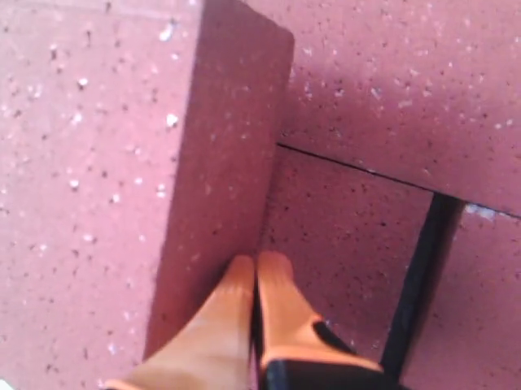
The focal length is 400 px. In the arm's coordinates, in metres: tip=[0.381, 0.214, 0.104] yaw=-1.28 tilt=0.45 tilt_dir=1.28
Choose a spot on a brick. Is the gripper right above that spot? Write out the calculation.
Brick: at (100, 178)
Going straight down, the gripper lands at: (311, 232)
Offset right in the picture ≈ -0.027 m
Offset up in the picture ≈ 0.034 m
Picture right, in the arm's axes = (cos(yaw), sin(yaw)) = (cos(-1.28), sin(-1.28)) = (0.287, -0.958)
Picture up, in the arm's axes = (-sin(yaw), cos(yaw)) = (0.958, 0.287)
Move = offset right × picture right + offset up × picture up = -0.027 × (0.287, -0.958) + 0.034 × (0.958, 0.287) = (0.025, 0.036) m
New position = tip + move = (0.381, 0.214) + (0.025, 0.036) = (0.406, 0.250) m
Length of the move = √(0.025² + 0.036²) = 0.044 m
Lined up (within 0.02 m)? 0.044 ≥ 0.02, so no
